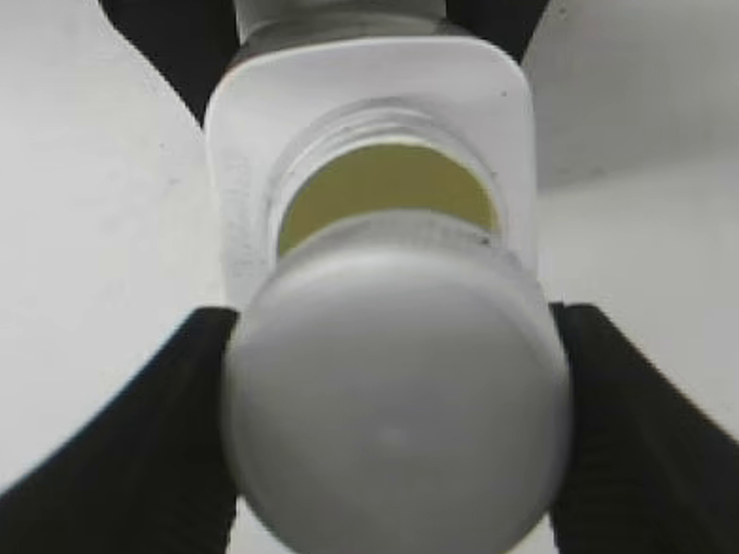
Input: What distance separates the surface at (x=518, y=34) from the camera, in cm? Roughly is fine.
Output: About 19 cm
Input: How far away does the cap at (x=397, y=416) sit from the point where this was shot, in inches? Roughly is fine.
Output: About 4 in
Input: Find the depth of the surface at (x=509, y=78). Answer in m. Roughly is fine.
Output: About 0.15 m
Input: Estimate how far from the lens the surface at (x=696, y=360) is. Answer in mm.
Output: About 270 mm
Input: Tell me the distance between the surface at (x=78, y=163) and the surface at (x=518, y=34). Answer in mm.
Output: About 131 mm
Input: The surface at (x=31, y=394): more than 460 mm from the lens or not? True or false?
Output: False
